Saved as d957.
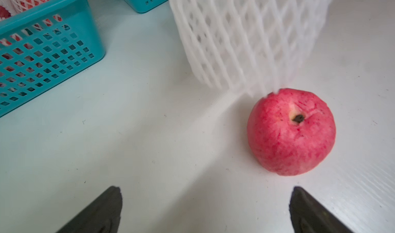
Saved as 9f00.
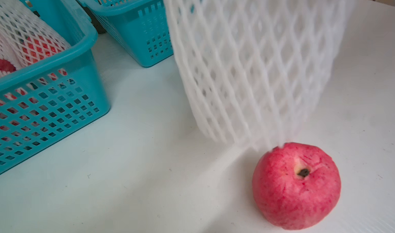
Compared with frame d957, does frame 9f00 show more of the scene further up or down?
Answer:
up
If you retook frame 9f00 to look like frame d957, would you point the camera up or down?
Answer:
down
